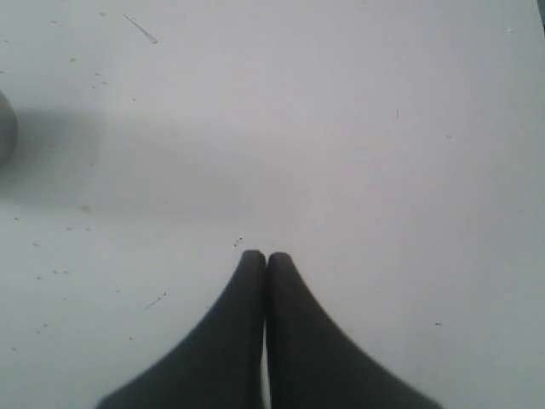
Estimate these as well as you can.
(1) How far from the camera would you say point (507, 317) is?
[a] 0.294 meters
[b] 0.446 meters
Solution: a
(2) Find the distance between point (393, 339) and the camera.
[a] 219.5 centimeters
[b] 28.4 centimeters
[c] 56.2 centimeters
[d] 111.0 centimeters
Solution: b
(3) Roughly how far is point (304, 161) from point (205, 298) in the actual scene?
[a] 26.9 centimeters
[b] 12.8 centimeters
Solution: b
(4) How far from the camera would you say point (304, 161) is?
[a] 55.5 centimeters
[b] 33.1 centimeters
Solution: b
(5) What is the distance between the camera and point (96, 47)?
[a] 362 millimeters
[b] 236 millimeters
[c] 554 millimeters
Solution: a
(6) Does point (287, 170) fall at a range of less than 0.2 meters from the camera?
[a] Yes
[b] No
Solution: b
